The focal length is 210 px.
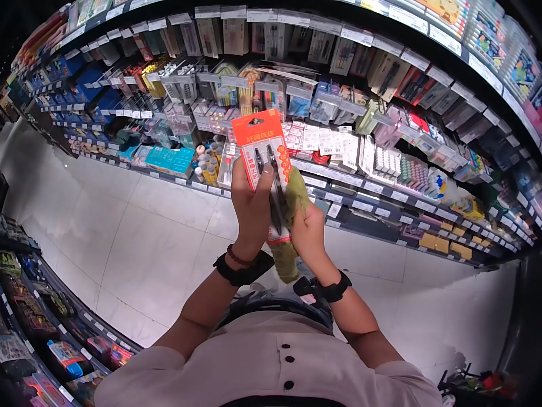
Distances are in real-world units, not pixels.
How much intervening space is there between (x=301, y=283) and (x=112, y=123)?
1594mm

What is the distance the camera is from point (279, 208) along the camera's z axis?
1.055ft

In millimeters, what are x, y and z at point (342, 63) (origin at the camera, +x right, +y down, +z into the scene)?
(245, -474, 562)

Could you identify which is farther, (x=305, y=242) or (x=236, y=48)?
(x=236, y=48)

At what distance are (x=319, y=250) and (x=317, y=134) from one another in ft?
2.21

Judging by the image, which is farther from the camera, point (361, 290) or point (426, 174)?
point (361, 290)

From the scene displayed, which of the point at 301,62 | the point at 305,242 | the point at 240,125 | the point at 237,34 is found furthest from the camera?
the point at 301,62

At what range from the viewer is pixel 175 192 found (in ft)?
5.10

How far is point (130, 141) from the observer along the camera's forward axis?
4.286 feet

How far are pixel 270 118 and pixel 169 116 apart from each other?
3.161 ft

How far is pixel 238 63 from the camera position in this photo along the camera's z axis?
2.266 feet

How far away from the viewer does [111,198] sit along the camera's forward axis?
1.49 meters

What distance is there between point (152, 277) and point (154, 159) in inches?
34.76

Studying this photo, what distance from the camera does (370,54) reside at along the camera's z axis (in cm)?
53.5

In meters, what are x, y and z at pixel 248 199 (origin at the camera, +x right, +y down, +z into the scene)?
(-0.032, -0.005, 0.289)

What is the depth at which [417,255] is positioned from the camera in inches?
51.74

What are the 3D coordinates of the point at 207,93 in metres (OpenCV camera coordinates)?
(-0.307, -0.530, 0.873)

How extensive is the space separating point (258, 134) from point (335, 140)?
64.3 centimetres

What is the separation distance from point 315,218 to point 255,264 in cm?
12.5

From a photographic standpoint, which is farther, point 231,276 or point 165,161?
point 165,161

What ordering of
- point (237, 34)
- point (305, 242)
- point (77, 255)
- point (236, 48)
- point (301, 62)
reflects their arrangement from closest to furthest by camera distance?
point (305, 242)
point (237, 34)
point (236, 48)
point (301, 62)
point (77, 255)

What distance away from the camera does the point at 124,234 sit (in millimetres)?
1393

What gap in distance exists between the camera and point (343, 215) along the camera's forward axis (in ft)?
4.34
